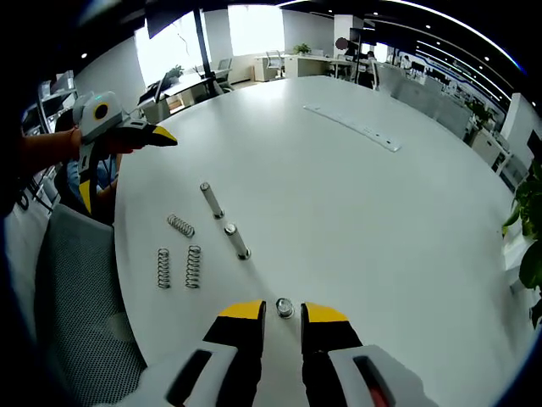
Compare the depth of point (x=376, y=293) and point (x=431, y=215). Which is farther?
Point (x=431, y=215) is the farther one.
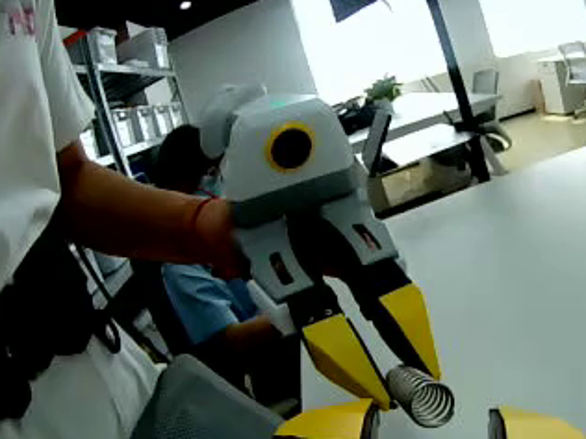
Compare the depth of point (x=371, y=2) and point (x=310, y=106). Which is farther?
Point (x=371, y=2) is the farther one.
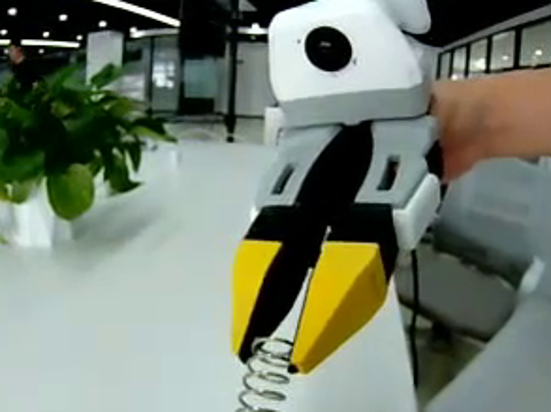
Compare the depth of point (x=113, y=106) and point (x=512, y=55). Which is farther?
Point (x=512, y=55) is the farther one.
